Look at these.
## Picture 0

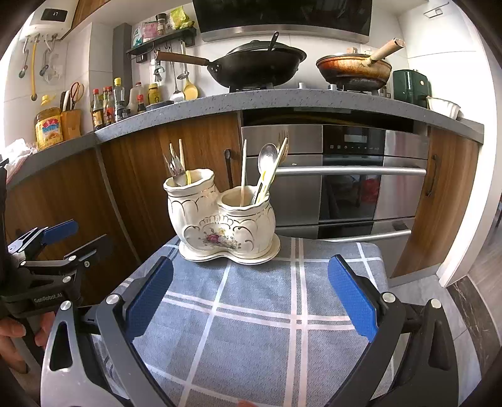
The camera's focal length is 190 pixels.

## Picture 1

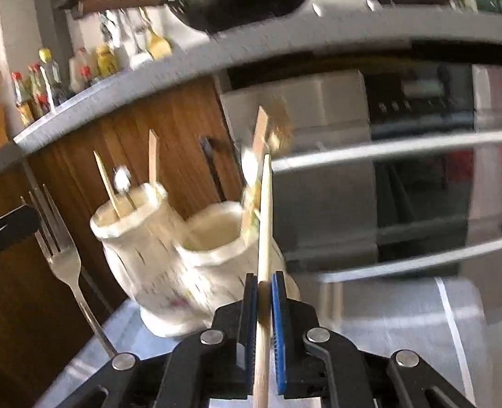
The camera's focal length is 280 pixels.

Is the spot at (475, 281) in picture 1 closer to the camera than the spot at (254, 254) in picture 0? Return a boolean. False
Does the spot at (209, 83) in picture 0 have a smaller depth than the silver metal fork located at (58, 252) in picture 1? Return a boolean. False
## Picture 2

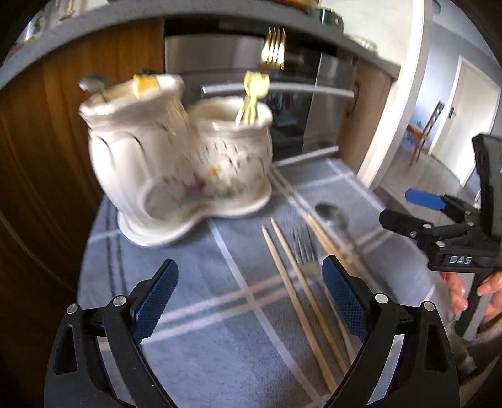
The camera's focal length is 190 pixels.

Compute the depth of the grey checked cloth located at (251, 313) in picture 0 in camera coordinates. About 236 millimeters
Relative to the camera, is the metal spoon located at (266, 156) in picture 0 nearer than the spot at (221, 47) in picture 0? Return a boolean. True
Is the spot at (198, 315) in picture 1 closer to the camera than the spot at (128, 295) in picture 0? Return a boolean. False
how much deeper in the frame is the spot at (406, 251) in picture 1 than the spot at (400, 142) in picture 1 About 124 millimeters
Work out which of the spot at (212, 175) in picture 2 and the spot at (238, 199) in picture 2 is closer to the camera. The spot at (212, 175) in picture 2
